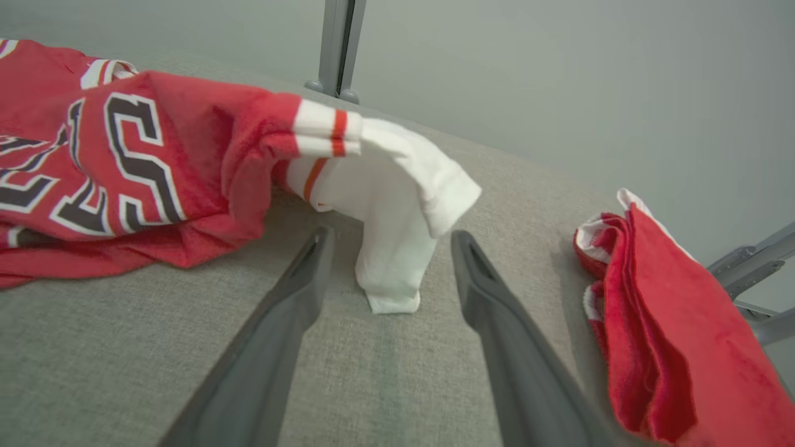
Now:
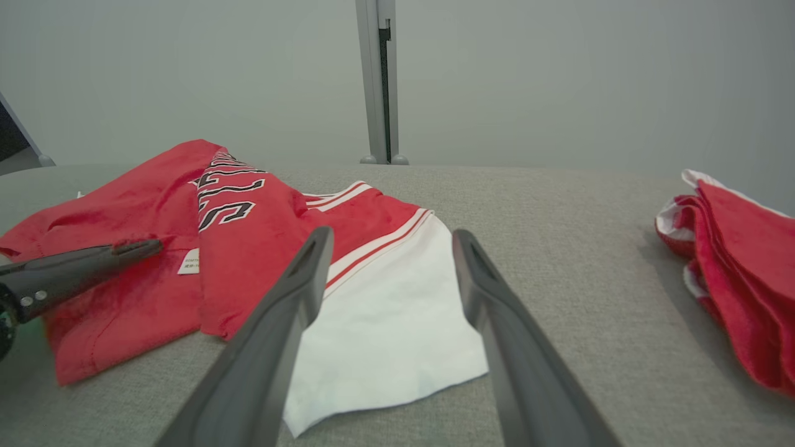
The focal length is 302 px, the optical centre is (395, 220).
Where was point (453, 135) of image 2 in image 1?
[413, 85]
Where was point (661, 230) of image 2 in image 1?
[578, 243]
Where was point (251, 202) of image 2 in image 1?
moved
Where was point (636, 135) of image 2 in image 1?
[584, 141]
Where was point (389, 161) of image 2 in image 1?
[337, 94]
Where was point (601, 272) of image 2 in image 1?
[508, 272]
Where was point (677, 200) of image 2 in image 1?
[604, 217]
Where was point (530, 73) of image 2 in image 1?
[509, 42]
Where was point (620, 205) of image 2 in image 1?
[548, 205]
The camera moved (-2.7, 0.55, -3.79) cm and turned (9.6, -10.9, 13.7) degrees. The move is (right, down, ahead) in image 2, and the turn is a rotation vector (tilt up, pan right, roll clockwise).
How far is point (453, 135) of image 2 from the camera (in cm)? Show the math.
In image 1: (413, 85)
Lens distortion: small
Corrected for the turn = (413, 85) rotated by (-9.6, 10.9, -13.7) degrees = (443, 133)
Shift in x = 443 - 453 = -10 px
Pixels from centre = 443 - 395 = 48 px
Depth = (focal length × move right - pixels from centre × move ahead) / shift = (302 × (-2.7) - 48 × (-3.79)) / (-10) = (-815.4 - (-181.92)) / (-10) = -633.48 / (-10) = 63.3 cm
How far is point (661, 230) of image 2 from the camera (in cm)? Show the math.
In image 1: (578, 243)
Lens distortion: too large to triangulate
Estimated depth ≈ 20.9 cm
